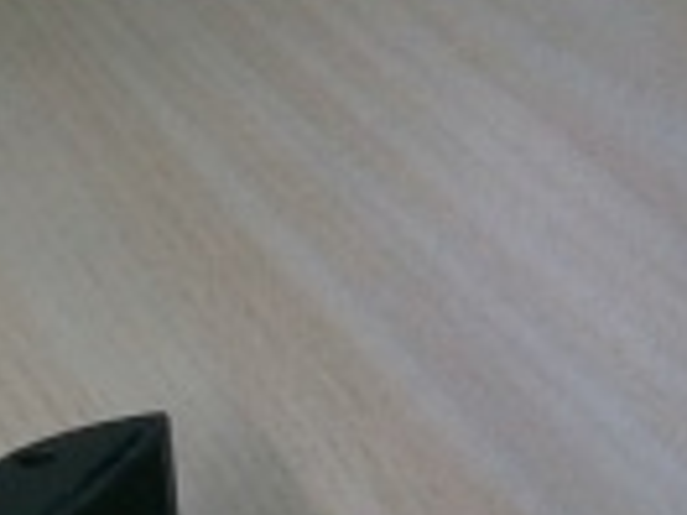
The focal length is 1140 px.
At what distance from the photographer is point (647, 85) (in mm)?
127

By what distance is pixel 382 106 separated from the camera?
0.431 ft

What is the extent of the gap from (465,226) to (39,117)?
2.02 inches

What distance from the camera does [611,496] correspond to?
3.96 inches

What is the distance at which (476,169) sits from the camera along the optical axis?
12.4cm

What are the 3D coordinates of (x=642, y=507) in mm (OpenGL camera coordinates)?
(27, -23, -99)

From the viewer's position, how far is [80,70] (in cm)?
14.2

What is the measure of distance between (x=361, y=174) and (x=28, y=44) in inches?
1.79

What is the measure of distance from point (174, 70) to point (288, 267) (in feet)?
0.10

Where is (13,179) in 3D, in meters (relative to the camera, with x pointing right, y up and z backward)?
(-0.035, 0.008, -0.135)

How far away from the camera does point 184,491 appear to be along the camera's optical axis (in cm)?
11.0

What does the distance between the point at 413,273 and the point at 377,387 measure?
1.3 cm

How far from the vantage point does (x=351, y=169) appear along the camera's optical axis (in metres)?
0.13

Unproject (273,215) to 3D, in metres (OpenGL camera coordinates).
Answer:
(-0.007, 0.004, -0.126)

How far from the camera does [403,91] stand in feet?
0.43

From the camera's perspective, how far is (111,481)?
0.244 ft

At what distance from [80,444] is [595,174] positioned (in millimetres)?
64
